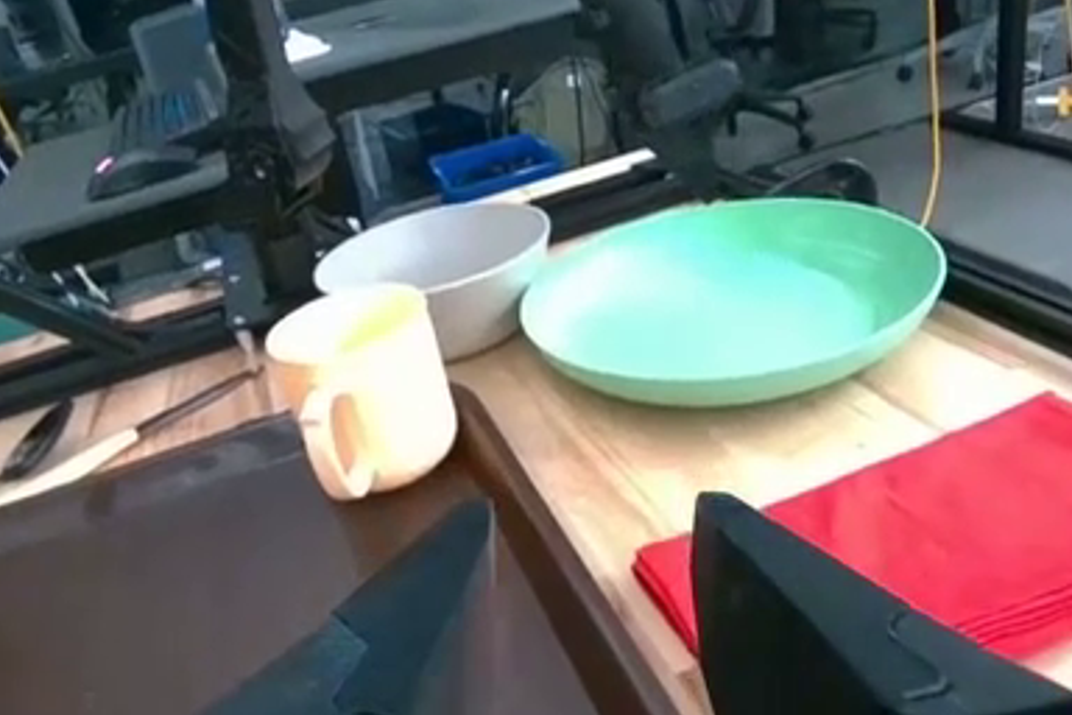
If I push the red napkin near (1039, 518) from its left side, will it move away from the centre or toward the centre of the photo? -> away from the centre
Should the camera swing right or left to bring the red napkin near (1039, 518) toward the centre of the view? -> right
